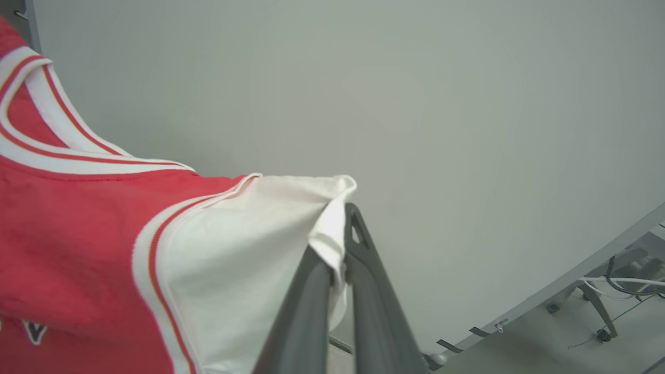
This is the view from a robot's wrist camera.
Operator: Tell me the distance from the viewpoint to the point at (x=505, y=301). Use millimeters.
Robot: 500 mm
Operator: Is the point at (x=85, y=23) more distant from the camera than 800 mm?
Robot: no
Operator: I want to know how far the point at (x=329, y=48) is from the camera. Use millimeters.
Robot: 365 mm
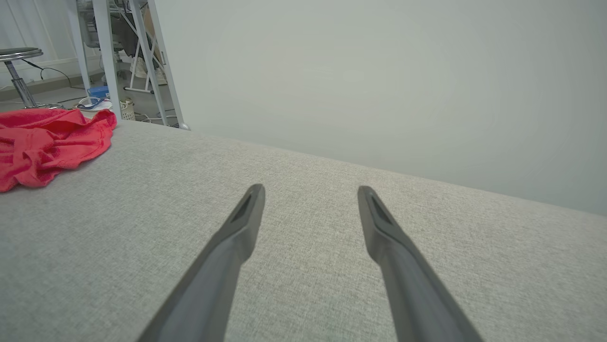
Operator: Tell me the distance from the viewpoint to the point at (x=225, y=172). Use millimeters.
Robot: 278 mm
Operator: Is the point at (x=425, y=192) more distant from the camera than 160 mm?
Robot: yes
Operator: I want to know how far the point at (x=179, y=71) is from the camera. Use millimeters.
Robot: 658 mm
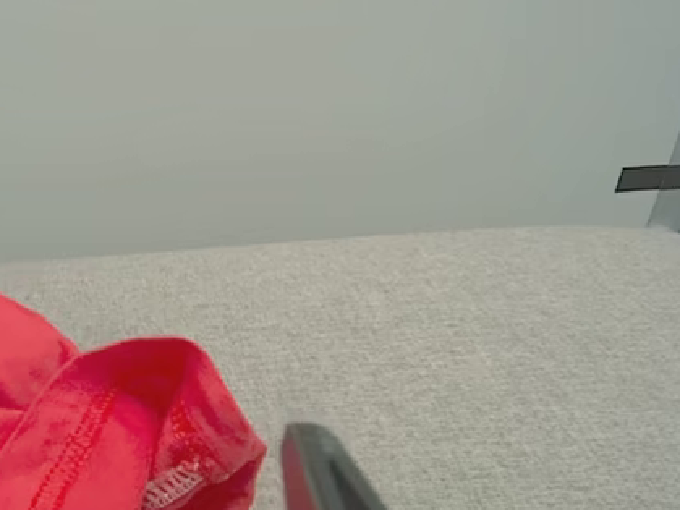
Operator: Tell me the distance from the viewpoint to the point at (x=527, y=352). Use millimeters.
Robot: 323 mm
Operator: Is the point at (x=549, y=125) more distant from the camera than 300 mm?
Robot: yes
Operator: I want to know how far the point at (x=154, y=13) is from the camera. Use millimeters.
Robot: 542 mm
